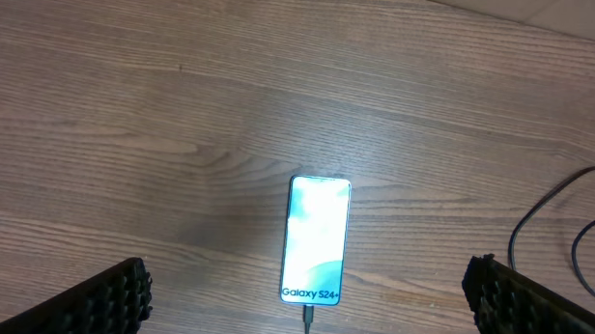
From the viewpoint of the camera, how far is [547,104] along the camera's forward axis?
43.1 cm

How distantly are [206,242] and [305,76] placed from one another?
0.800ft

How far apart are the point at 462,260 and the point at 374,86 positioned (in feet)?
0.852

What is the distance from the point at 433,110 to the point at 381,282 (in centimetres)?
23.8

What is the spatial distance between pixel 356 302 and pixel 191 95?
0.336 meters

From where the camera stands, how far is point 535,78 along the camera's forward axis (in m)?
0.431

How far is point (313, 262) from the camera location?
389 millimetres

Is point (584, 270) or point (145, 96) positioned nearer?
point (145, 96)

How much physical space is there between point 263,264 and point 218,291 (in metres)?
0.062

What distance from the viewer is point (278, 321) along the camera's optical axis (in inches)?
15.40

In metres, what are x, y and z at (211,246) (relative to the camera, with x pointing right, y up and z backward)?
(-0.106, -0.098, -0.388)

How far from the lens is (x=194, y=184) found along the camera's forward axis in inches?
15.33

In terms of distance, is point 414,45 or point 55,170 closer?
point 55,170

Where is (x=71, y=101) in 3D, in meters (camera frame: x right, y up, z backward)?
(-0.274, 0.079, -0.382)

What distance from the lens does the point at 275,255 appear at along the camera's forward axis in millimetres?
394

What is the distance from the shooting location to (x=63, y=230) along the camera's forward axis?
37.5cm

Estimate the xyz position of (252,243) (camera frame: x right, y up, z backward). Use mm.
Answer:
(-56, -96, -392)

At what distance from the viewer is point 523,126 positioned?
0.427 m

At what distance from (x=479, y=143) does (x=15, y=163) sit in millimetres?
585

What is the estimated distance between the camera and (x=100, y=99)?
385 mm

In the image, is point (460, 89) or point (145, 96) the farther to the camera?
point (460, 89)
